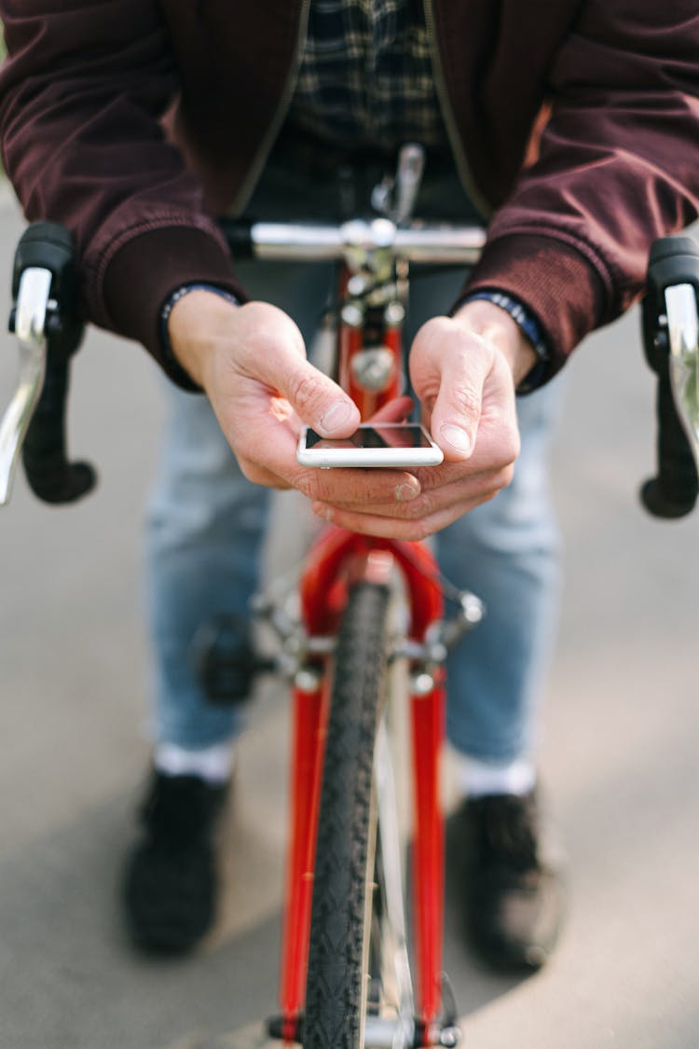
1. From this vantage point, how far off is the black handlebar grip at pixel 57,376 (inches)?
40.6
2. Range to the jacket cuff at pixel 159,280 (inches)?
38.9
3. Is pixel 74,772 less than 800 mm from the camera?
No
